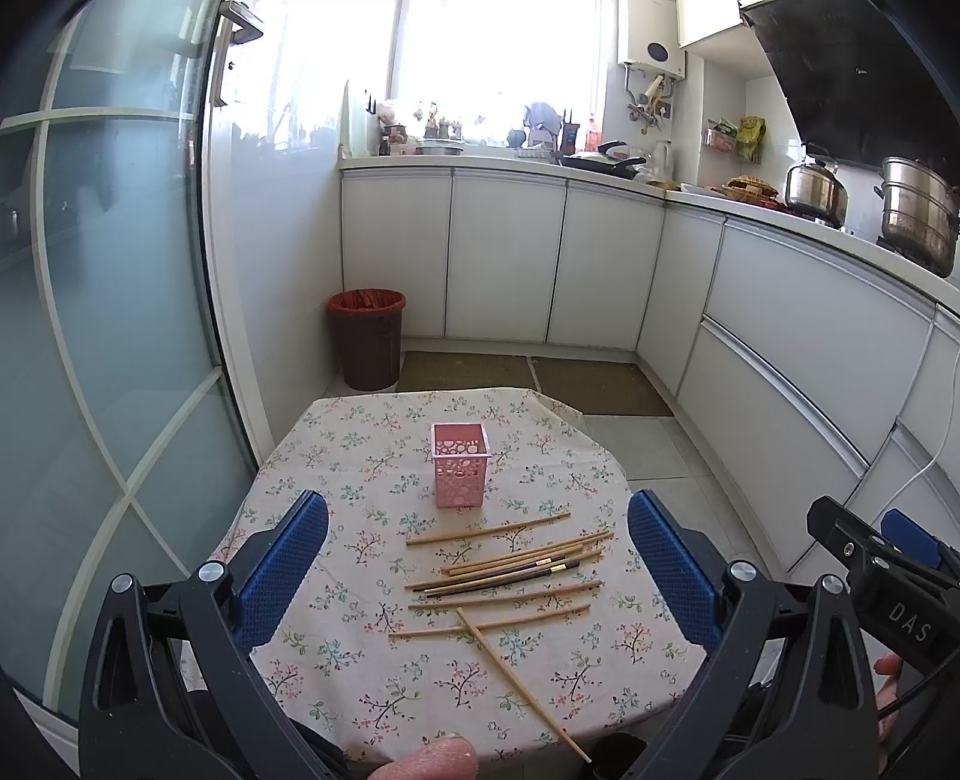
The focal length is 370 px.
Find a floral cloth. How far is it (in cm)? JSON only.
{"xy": [336, 462], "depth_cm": 57.7}
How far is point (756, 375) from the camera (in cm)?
75.2
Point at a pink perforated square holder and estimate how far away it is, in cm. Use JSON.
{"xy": [459, 464], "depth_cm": 47.5}
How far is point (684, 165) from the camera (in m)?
1.343
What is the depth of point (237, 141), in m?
0.477
